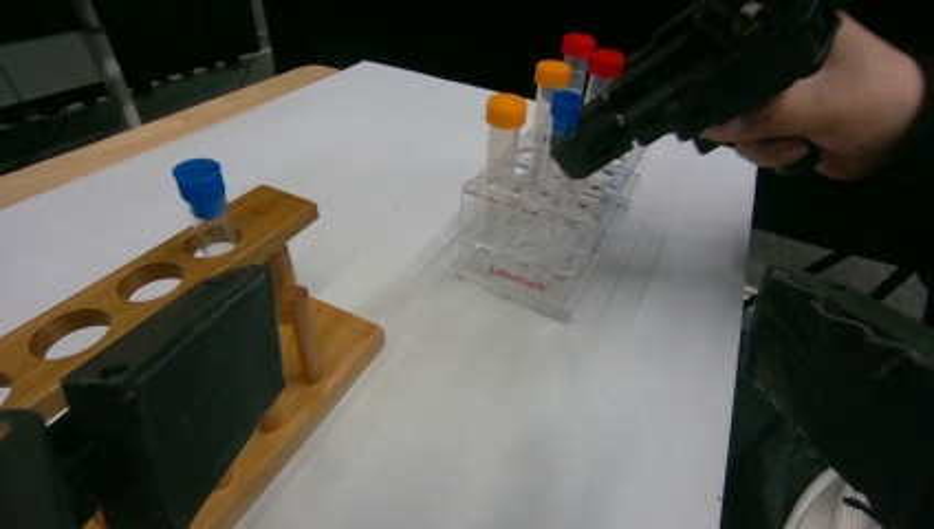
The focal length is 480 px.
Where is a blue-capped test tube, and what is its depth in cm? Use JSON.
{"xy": [199, 177], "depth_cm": 17.3}
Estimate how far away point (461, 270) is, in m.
0.32
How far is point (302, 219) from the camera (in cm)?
22.5
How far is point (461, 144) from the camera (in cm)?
47.8
